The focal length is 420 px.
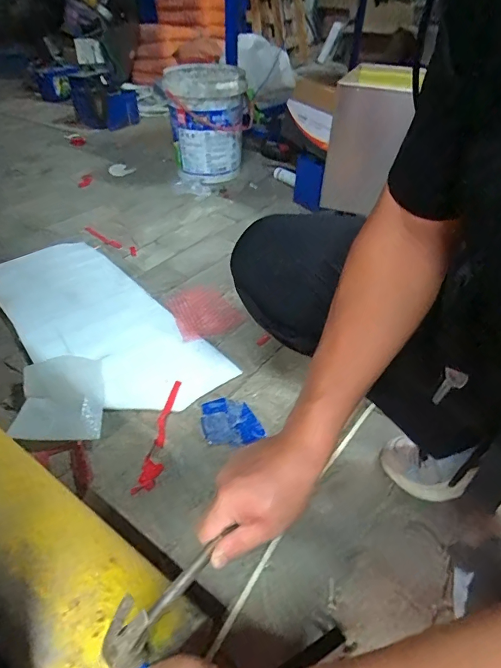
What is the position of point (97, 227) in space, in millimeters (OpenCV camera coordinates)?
(-486, -339, 1351)

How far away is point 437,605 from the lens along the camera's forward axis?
22.21 inches

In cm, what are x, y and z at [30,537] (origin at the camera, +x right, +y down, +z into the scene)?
(-24.9, 23.0, 48.0)

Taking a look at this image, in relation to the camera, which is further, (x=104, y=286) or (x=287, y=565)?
(x=104, y=286)

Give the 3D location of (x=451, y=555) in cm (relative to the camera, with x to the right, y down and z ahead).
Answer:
(29.2, 32.1, 61.6)

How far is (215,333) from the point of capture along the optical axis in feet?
3.20

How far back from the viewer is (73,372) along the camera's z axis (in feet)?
2.79

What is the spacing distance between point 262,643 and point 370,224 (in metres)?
0.51

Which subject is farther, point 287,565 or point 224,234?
point 224,234

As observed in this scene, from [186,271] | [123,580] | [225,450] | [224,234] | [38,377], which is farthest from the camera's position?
[224,234]

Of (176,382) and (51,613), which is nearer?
(51,613)

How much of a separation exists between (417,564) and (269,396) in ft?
1.22

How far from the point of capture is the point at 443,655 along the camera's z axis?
203mm

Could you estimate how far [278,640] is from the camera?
0.53 metres

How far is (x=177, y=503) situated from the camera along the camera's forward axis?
2.181ft

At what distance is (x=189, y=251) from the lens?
125.9cm

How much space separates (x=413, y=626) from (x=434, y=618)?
3.2cm

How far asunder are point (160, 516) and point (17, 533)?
0.21 meters

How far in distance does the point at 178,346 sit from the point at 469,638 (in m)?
0.79

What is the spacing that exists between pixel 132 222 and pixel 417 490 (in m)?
1.16

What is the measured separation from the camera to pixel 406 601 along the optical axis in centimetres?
56.6

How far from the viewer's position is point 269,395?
0.84 metres

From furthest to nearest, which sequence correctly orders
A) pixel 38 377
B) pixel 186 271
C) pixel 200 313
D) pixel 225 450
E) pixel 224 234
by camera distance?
pixel 224 234
pixel 186 271
pixel 200 313
pixel 38 377
pixel 225 450
